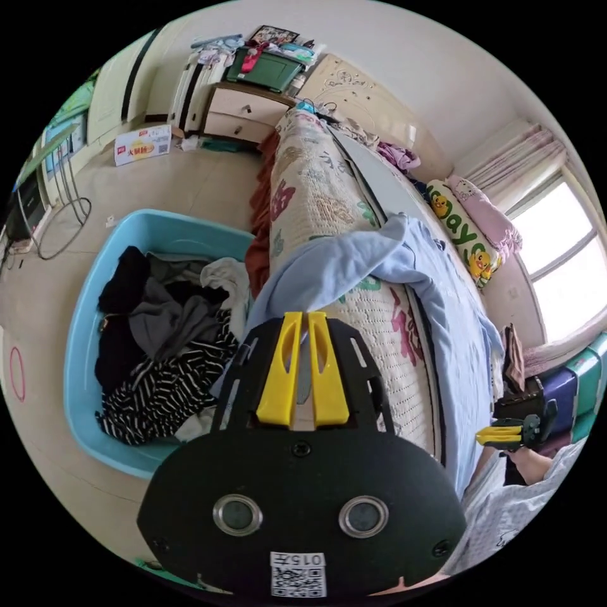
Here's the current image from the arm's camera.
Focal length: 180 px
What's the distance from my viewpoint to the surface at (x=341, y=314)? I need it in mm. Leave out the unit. 215
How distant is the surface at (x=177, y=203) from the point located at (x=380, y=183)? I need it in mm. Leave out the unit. 990
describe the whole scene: Fisheye view of a bedroom with a bed running away from the camera, a light blue garment laid over it and a blue tub of dark and light clothes on the floor to the left. A black gripper with yellow fingers is in the foreground, and a second similar one is at the right near a person's arm. There's a drawer unit at the back and a bright window with pink curtains on the right.
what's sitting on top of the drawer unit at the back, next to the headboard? a dark green storage bin with stuff piled on it
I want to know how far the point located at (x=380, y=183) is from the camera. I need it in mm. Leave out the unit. 515
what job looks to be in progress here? sorting or folding laundry
